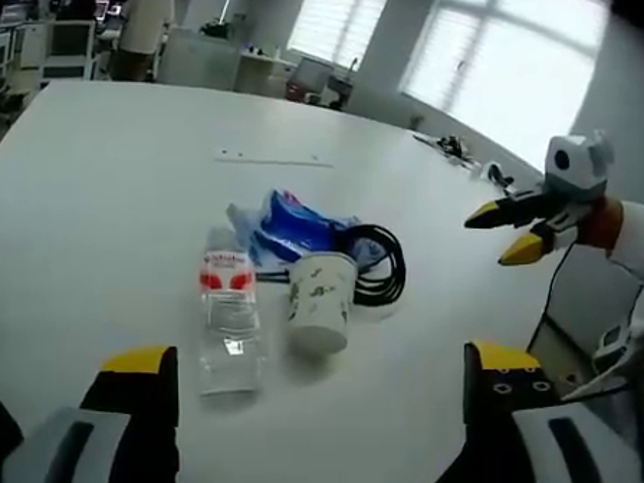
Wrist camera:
<question>dist point <519, 48> to point <207, 163>? (Unit: cm) No need to be exact.</question>
<answer>~273 centimeters</answer>
<question>Under 200 centimeters from the camera, point <352, 111>?</question>
<answer>No</answer>
<question>Give the 3D distance separating point <473, 63> and point <327, 0>. (Unit: cm) No need to be exact.</question>
<answer>~253 centimeters</answer>
